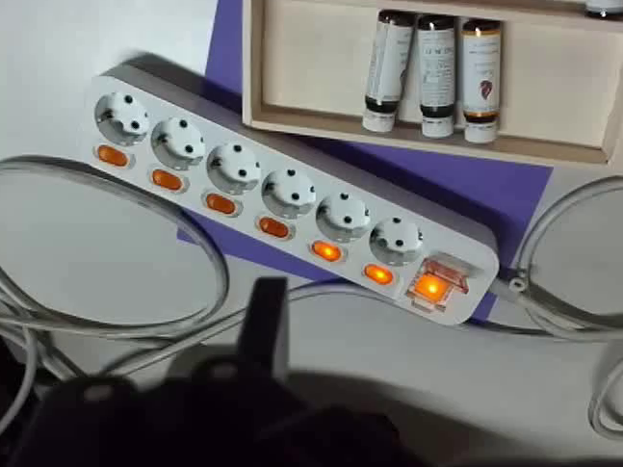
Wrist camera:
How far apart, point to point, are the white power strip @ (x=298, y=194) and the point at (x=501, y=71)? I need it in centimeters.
16.4
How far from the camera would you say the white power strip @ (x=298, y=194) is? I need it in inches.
20.1
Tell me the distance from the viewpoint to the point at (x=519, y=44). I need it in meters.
0.461
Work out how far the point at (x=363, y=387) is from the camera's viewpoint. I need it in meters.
0.609
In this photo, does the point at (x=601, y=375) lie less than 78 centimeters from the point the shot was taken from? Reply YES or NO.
YES
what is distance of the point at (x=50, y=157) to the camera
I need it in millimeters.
555
